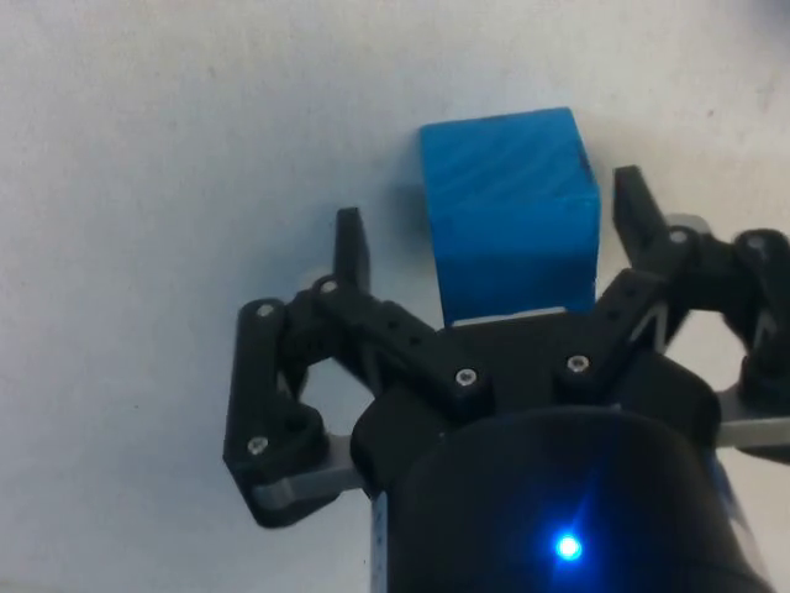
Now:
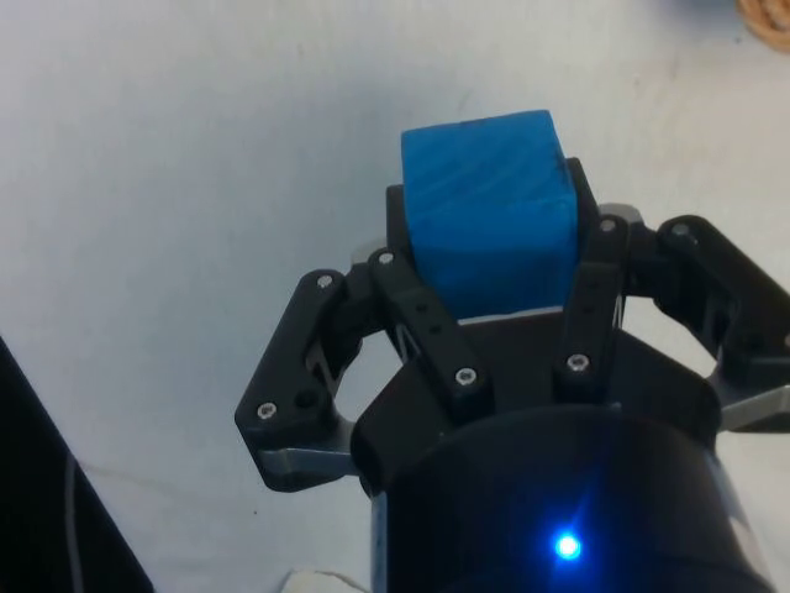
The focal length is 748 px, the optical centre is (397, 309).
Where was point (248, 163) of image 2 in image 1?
[151, 229]
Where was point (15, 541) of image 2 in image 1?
out of view
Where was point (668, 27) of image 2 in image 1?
[765, 36]
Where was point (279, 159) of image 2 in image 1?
[195, 223]
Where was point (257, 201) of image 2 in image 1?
[168, 277]
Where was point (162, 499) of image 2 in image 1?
out of view
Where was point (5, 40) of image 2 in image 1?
out of view
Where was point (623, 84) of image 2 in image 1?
[692, 116]
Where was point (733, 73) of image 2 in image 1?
out of view
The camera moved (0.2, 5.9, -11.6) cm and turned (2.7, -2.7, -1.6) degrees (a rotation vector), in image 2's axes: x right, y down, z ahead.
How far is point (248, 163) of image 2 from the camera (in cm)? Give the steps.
Same point in image 1: (151, 229)
Lens distortion: small
Corrected for the turn = (151, 229) rotated by (-2.7, 2.7, 1.6) degrees = (192, 259)
Disparity in y = 259 - 163 = 96 px
Pixels from centre = 259 - 309 = -50 px
Depth = (focal length · move down - pixels from centre · move ahead) / disparity = (748 · 5.9 - (-50) · (-11.6)) / 96 = (4413.2 - 580) / 96 = 3833.2 / 96 = 39.9 cm
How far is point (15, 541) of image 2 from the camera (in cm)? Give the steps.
Same point in image 1: out of view, so can't triangulate
Estimated depth ≈ 68.3 cm
